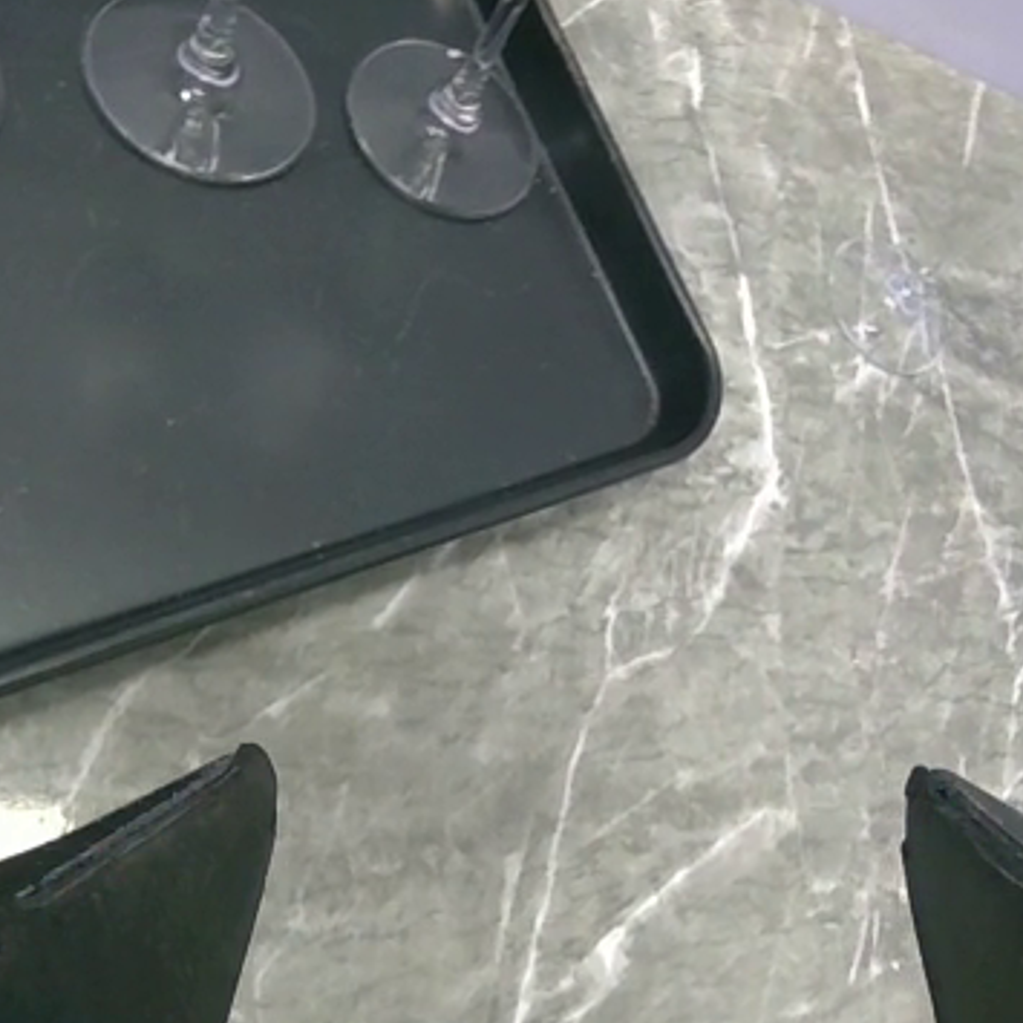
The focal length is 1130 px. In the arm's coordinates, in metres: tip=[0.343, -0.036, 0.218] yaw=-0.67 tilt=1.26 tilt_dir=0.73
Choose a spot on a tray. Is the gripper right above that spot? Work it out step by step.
Tray: at (87, 401)
Going straight down, the gripper lands at: (265, 919)
Error right in the image ≈ -0.071 m
Error up in the image ≈ 0.144 m
Image right, in the arm's axes = (cos(yaw), sin(yaw)) = (cos(-0.67), sin(-0.67)) = (0.784, -0.621)
Image up, in the arm's axes = (-sin(yaw), cos(yaw)) = (0.621, 0.784)
Move = error right × image right + error up × image up = -0.071 × (0.784, -0.621) + 0.144 × (0.621, 0.784) = (0.034, 0.157) m
Goal = tip + move = (0.343, -0.036) + (0.034, 0.157) = (0.377, 0.121) m
Length of the move = √(0.034² + 0.157²) = 0.161 m
Lined up (within 0.02 m)? 0.161 ≥ 0.02, so no
